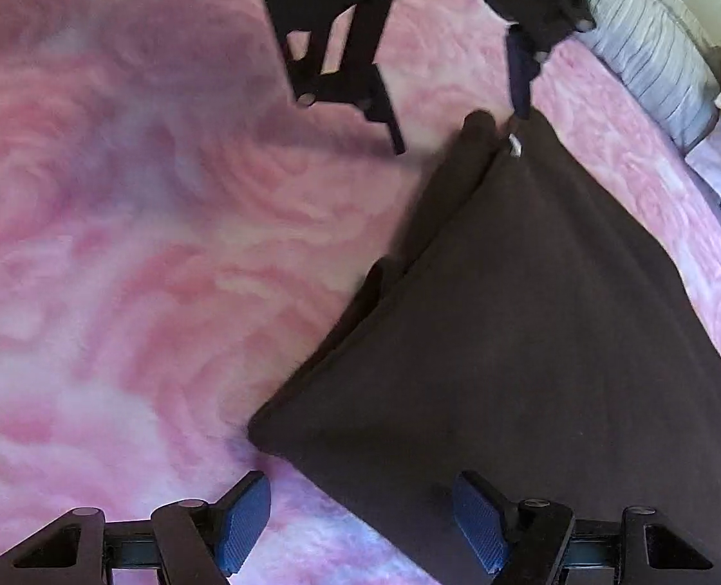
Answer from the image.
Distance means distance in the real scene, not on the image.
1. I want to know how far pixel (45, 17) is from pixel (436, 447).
The segment joining pixel (45, 17) and pixel (436, 447) has a length of 28.3 centimetres.
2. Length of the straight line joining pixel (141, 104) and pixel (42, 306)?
Between pixel (141, 104) and pixel (42, 306), the distance is 10.0 centimetres.
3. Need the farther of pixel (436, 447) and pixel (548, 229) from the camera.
Depth comparison of pixel (436, 447) and pixel (548, 229): the farther is pixel (548, 229).
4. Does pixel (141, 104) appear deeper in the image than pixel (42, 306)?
yes
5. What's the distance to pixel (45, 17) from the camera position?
From the viewpoint of this photo, pixel (45, 17) is 18.4 centimetres away.
